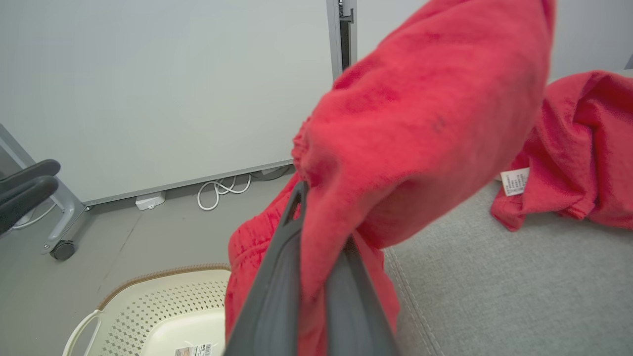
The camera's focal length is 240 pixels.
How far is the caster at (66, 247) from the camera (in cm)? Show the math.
Physical size: about 6.8 cm
Edge pixels: (56, 259), (72, 241)
Apparent size = sqrt((72 - 56)^2 + (259 - 241)^2) = 24 px
Distance from the camera = focal length * physical size / apparent size = 240 * 6.8 / 24 = 68.0 cm
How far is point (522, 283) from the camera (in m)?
0.182
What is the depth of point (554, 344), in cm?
15.3
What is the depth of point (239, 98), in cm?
69.6
